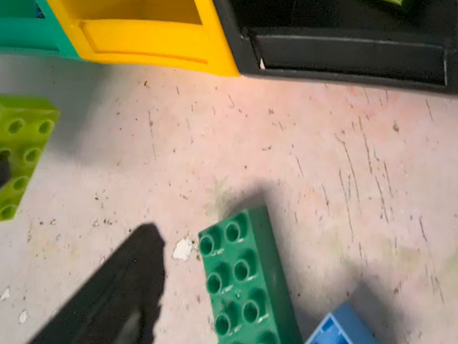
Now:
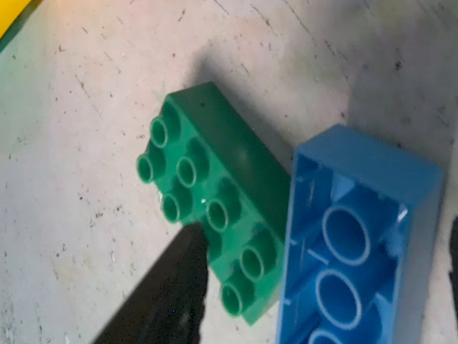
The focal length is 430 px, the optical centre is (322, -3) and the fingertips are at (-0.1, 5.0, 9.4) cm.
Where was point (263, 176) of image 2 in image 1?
[281, 299]
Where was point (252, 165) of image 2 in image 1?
[277, 287]
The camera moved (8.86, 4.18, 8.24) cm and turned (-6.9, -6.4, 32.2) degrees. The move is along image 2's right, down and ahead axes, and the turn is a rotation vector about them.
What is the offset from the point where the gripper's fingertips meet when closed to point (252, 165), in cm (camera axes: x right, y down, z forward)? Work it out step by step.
Match in image 1: (277, 287)
Lens distortion: small
Corrected for the turn = (277, 287) rotated by (6.9, 6.4, -32.2) degrees = (463, 191)
Shift in x = 463 - 252 = 211 px
Pixels from centre = 463 - 322 = 141 px
Depth = (focal length * move right - pixels from centre * move ahead) / shift = (430 * 8.86 - 141 * 8.24) / 211 = (3809.8 - 1161.84) / 211 = 2647.96 / 211 = 12.5 cm
Right of the camera: about -2.1 cm
Down from the camera: about 4.6 cm
From the fingertips = (right, down, depth) - fingertips = (-2.1, 4.6, 12.5) - (-0.1, 5.0, 9.4) = (-2.0, -0.4, 3.1) cm
Would the fingertips close on that exact spot? no
